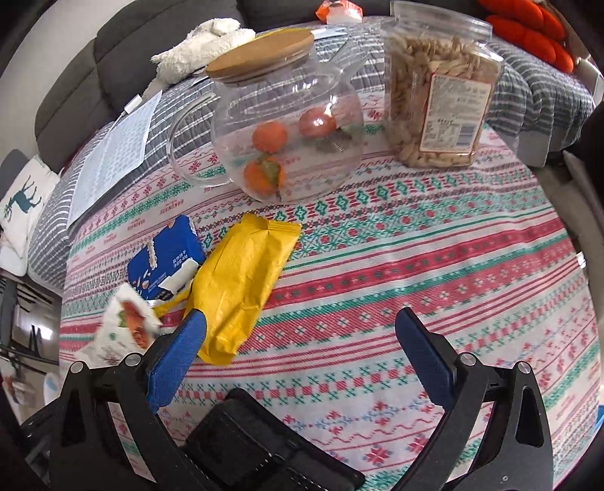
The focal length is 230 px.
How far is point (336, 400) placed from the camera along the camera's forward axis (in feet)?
0.405

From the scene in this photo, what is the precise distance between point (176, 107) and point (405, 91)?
12.48 inches

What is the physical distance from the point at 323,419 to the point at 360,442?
0.030m

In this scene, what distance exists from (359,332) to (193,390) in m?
0.138

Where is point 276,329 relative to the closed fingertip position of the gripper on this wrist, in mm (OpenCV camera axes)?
(-19, 21, 26)

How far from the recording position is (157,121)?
278 millimetres

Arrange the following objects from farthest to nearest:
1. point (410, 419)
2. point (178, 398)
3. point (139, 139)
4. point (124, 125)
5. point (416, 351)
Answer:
point (124, 125) → point (139, 139) → point (178, 398) → point (410, 419) → point (416, 351)

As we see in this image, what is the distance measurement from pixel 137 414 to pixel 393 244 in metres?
0.173

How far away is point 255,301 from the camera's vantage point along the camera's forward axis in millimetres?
159

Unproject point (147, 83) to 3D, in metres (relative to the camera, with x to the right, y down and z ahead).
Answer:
(-0.515, -0.544, 0.496)

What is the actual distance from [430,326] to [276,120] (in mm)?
175

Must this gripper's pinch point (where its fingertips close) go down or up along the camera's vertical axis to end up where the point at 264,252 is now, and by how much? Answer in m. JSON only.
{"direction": "up", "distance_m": 0.033}

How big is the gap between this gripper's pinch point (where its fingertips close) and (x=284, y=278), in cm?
4.6

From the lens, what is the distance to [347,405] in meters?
0.120

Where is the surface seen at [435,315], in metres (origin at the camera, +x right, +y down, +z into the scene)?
(0.088, 0.045, 0.132)

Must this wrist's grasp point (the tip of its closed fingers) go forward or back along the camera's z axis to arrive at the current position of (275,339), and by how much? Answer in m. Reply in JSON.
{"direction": "forward", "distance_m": 0.023}

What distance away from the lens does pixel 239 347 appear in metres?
0.154

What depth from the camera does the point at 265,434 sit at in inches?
4.07

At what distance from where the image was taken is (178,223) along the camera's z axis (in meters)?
0.194

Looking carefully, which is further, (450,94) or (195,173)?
(195,173)

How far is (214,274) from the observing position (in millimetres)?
163

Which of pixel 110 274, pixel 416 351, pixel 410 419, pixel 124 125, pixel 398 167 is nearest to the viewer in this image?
pixel 416 351

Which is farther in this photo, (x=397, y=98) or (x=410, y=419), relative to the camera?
(x=397, y=98)

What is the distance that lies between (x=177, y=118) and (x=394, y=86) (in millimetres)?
180

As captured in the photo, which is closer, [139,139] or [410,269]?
[410,269]

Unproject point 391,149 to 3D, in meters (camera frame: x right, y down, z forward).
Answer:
(0.088, -0.097, 0.206)

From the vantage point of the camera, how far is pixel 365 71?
0.800 ft
